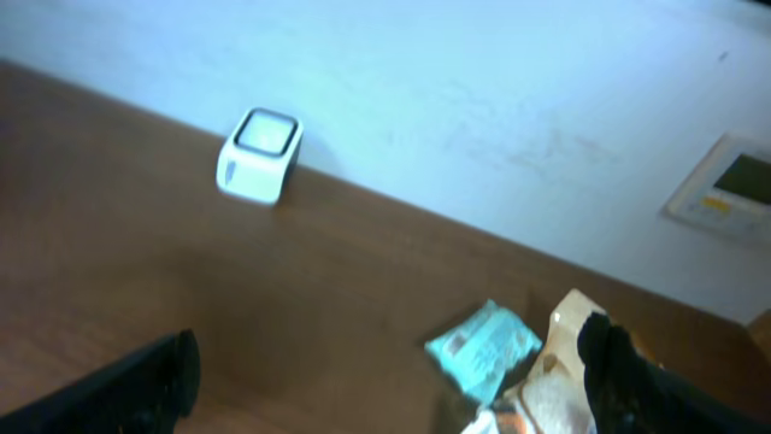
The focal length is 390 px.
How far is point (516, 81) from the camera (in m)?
0.523
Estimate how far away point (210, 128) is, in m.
0.668
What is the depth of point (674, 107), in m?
0.498
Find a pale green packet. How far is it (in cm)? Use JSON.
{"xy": [480, 350], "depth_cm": 39.9}
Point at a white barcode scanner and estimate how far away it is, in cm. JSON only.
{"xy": [260, 148], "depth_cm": 53.8}
